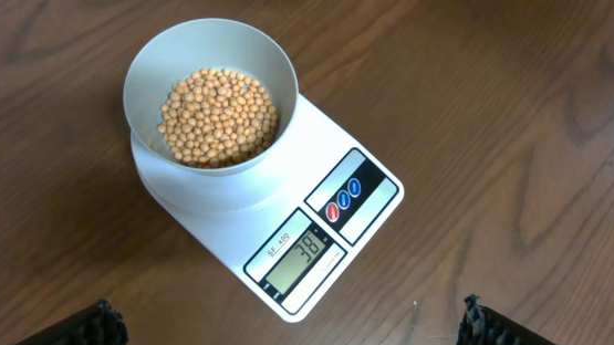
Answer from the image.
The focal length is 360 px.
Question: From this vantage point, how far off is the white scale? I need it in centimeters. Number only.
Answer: 29.1

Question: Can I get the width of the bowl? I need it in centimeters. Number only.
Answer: 11.8

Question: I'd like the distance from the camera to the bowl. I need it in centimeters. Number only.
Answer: 28.0

